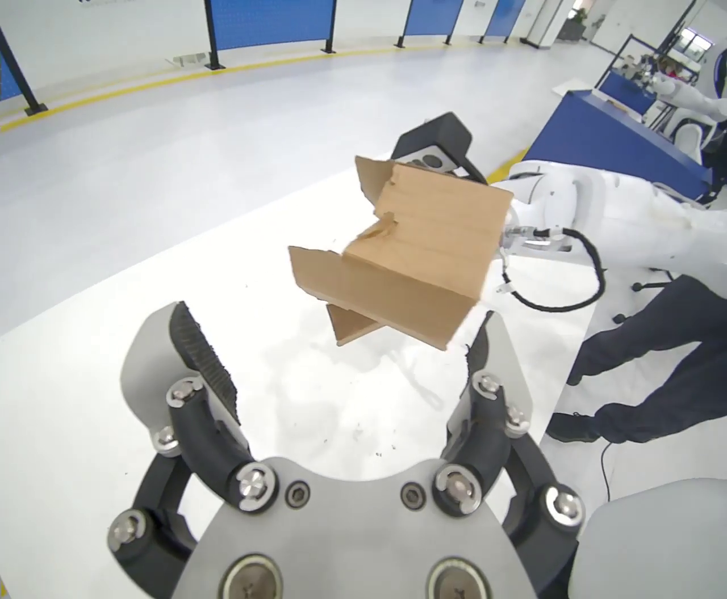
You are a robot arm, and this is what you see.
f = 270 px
what is distance of the point at column 597, row 50 to the camera
Use meters. A rough figure will do. Format: JSON
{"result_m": 4.7}
What's the depth to the point at column 590, row 215? Use meters. A rough figure will do. Format: JSON
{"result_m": 0.3}
How far is the point at column 260, row 60 from where the picture was taken? Use meters. A rough figure will do. Format: JSON
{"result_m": 2.5}
How far apart, point to point, are the point at column 413, row 312 and the point at column 590, row 215? Use meters. A rough figure will do. Format: JSON
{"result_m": 0.3}
What is the distance between the camera and the point at column 323, row 321? Use meters. A rough figure will do. Format: JSON
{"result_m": 0.4}
How far away from the viewer does the point at column 350, row 41 sit? Use meters. A rough figure will do. Format: JSON
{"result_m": 3.0}
